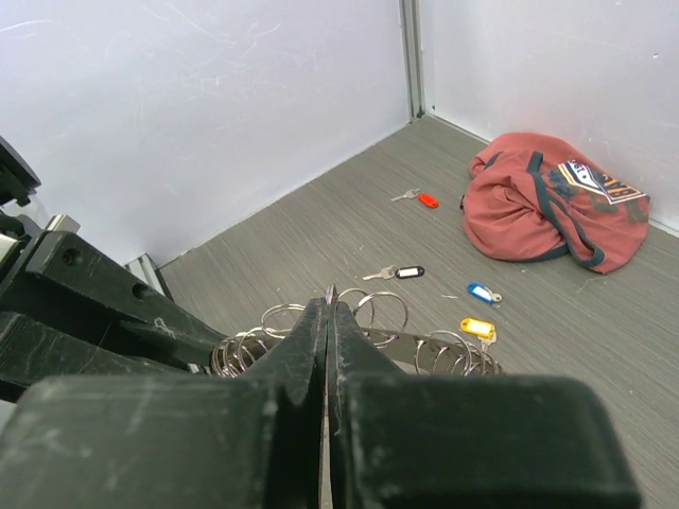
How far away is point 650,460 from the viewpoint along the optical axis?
453 millimetres

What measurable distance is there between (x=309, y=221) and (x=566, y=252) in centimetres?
45.8

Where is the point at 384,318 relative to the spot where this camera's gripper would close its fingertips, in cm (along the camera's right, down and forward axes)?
(8.1, 7.4, 49.8)

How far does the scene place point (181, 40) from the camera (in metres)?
0.69

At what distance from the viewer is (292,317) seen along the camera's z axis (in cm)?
69.0

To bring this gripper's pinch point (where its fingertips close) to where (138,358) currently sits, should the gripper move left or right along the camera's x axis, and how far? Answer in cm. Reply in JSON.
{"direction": "left", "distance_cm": 8.3}

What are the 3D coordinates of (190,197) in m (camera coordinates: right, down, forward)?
(-0.294, -0.126, 0.855)

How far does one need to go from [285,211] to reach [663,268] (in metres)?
0.65

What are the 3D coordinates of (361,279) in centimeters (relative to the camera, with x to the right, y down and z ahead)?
(4.7, 3.4, 70.7)

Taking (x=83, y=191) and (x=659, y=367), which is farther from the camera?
(x=83, y=191)

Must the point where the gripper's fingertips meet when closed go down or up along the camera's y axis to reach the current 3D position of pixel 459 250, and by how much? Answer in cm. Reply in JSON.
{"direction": "up", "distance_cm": 3.2}

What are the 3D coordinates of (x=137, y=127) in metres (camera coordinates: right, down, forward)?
(-0.345, -0.231, 0.727)

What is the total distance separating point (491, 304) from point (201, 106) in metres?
0.61

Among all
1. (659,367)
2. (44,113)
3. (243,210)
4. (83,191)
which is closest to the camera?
(659,367)

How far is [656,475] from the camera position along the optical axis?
0.44m

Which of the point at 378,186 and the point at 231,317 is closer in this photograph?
the point at 231,317

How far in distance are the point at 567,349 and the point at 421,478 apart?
61.4 centimetres

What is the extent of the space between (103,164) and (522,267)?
73.1 cm

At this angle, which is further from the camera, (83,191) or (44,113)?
(83,191)

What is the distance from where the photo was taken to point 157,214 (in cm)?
83.9

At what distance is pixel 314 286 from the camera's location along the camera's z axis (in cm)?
71.9

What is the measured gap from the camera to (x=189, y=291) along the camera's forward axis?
0.78m

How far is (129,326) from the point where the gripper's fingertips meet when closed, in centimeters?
10.0

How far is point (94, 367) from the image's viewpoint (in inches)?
6.66

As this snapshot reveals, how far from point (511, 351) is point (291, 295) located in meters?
0.36

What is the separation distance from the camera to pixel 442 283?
2.187 ft

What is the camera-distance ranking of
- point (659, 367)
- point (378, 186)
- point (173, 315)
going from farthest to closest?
point (378, 186) → point (659, 367) → point (173, 315)
